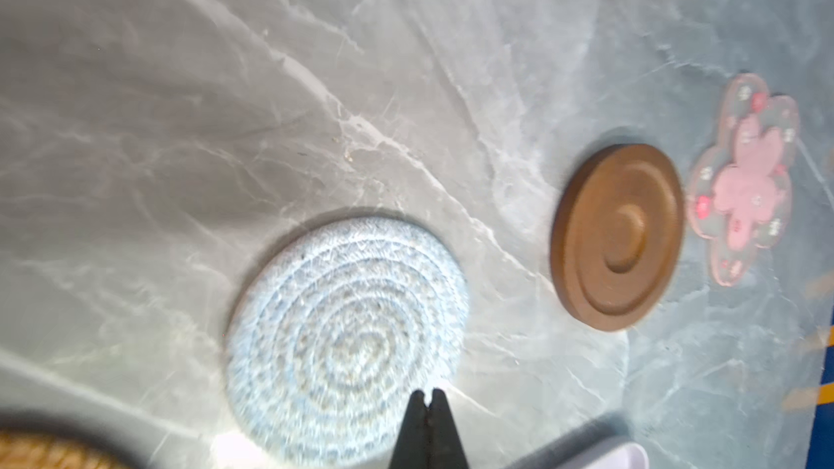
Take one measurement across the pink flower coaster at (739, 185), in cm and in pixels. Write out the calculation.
Physical size: about 14.4 cm
Edges: (710, 267), (782, 95)
Size in pixels = sqrt((782 - 710)^2 + (267 - 95)^2) = 186 px
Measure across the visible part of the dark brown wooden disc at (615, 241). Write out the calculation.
Physical size: about 10.6 cm
Edges: (594, 327), (640, 144)
Size in pixels = sqrt((640 - 594)^2 + (327 - 144)^2) = 189 px
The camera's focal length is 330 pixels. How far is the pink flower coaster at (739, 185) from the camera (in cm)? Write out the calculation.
Depth = focal length * physical size / size in pixels = 330 * 14.4 / 186 = 25.5 cm
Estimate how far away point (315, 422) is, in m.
0.150
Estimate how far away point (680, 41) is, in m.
0.215
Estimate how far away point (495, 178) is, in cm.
17.1
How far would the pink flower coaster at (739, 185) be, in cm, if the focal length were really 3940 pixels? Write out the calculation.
Depth = focal length * physical size / size in pixels = 3940 * 14.4 / 186 = 305.0 cm
